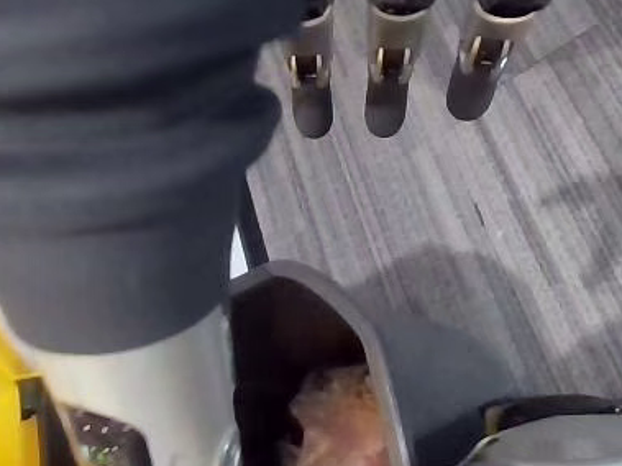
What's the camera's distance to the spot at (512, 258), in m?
0.593 m
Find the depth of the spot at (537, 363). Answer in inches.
21.8 in
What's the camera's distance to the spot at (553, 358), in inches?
21.4 in
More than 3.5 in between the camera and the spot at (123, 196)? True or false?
false
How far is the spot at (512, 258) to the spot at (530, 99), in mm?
203 mm
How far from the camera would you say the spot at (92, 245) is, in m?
0.051 m
